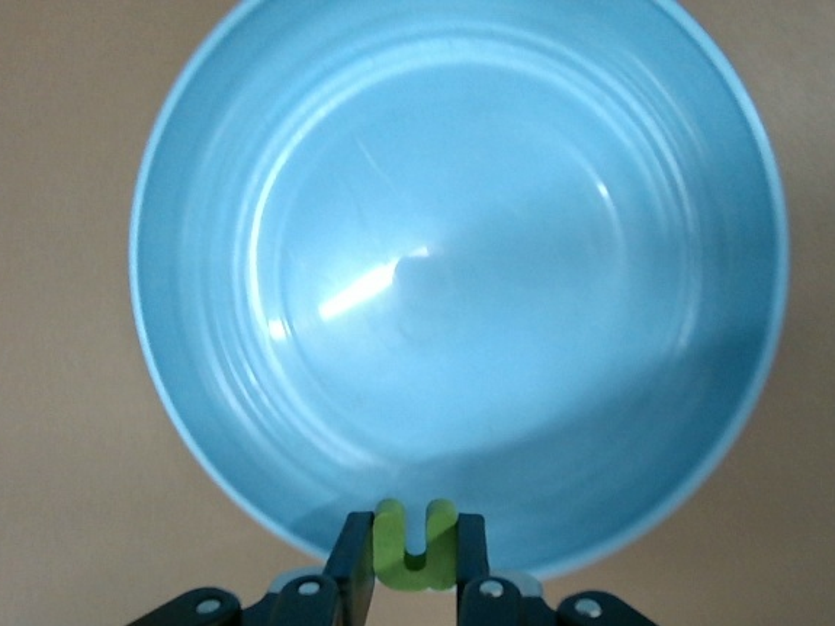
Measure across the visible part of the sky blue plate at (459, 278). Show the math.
True size ≈ 19.8 cm
Opposite edges: (132, 290), (786, 290)
Size in the image = 786 - 132 = 654 px
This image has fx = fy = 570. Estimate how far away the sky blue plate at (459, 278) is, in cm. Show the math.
Distance from the camera = focal length · true size / size in the image = 570 · 19.8 / 654 = 17.3 cm
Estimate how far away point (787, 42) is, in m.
0.178
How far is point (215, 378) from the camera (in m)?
0.192
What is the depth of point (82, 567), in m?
0.223
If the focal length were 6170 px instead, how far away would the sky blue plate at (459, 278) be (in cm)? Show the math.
Distance from the camera = focal length · true size / size in the image = 6170 · 19.8 / 654 = 186.8 cm
